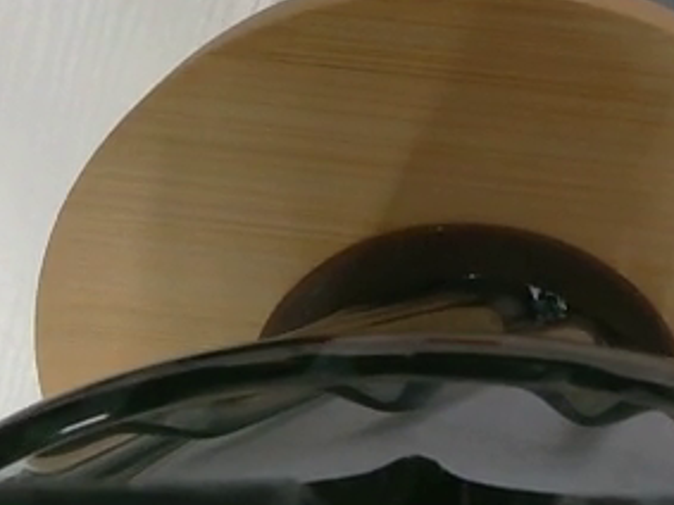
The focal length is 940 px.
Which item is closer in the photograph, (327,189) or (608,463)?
(608,463)

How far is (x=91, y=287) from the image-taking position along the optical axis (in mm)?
130

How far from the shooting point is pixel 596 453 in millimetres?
79

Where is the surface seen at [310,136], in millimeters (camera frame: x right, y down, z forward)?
(-3, -14, 114)

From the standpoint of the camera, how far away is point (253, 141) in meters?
0.115

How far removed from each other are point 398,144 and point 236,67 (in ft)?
0.069

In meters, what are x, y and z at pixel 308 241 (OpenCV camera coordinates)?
(-0.003, -0.002, 0.121)

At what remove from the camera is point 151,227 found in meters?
0.124

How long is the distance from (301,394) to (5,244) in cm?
18.7

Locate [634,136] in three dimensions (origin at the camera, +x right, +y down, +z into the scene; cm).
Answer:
(3.5, -1.4, 10.6)

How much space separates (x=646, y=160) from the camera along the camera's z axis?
10.7cm

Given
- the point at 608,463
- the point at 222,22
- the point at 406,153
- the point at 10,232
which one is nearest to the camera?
the point at 608,463

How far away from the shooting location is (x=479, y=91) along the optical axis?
0.107 metres

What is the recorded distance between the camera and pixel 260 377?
92 millimetres

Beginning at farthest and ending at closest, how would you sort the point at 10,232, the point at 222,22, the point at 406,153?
the point at 10,232, the point at 222,22, the point at 406,153

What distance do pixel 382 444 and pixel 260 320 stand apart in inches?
1.86

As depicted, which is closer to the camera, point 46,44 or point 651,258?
point 651,258

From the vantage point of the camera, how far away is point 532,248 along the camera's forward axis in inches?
4.53

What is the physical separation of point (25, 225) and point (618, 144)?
18.7 centimetres

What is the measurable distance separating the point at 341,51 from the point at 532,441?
5.0cm

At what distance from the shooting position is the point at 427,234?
0.117 meters

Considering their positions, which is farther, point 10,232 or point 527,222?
point 10,232

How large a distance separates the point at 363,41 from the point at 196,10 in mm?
121
